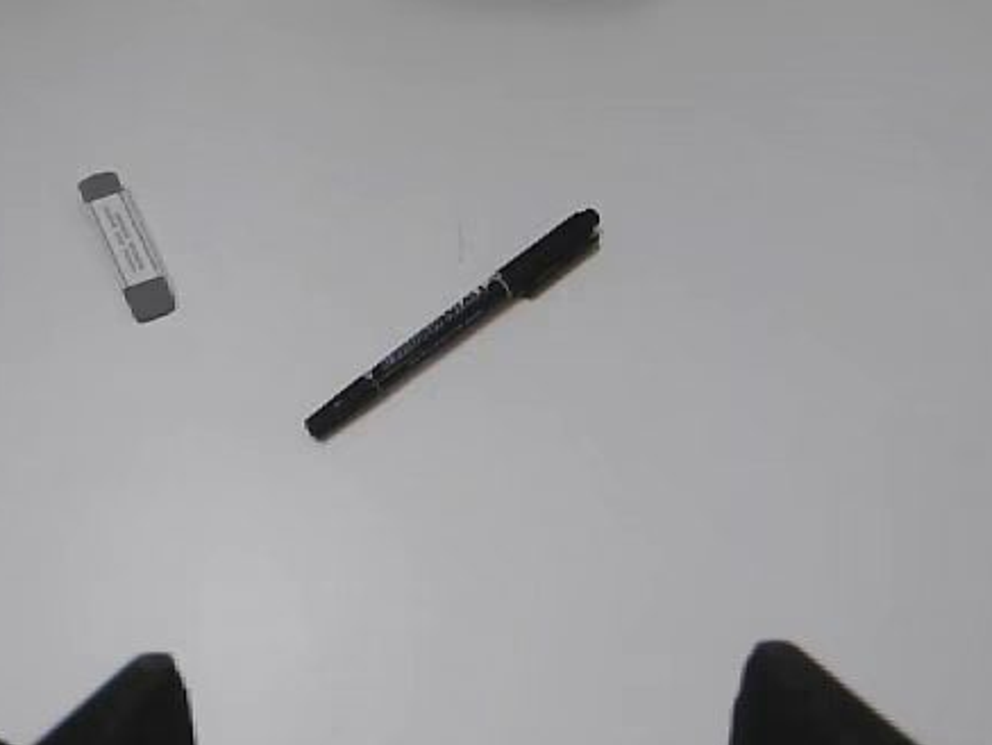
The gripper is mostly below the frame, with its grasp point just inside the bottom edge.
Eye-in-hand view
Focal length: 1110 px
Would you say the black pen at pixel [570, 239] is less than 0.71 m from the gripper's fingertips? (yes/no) yes
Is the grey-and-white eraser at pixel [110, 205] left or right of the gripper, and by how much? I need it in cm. 12.7 cm left
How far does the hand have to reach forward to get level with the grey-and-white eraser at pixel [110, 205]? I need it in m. 0.328 m
